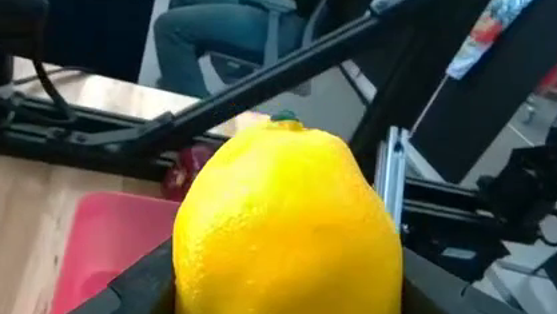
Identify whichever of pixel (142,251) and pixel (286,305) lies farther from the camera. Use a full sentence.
Of pixel (142,251) and pixel (286,305), the camera is farther from pixel (142,251).

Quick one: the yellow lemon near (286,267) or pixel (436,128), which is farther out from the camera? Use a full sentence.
Given pixel (436,128) and the yellow lemon near (286,267), the farther one from the lens is pixel (436,128).

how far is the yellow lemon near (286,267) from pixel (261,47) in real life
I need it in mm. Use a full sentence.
The yellow lemon near (286,267) lies at a distance from pixel (261,47) of about 1629 millimetres.

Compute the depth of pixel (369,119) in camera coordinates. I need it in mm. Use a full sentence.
Pixel (369,119) is at a depth of 424 millimetres.

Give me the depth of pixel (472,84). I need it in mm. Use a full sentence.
The camera sees pixel (472,84) at a depth of 2680 millimetres.

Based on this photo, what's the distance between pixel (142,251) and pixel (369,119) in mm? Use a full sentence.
The distance of pixel (142,251) from pixel (369,119) is about 250 millimetres.

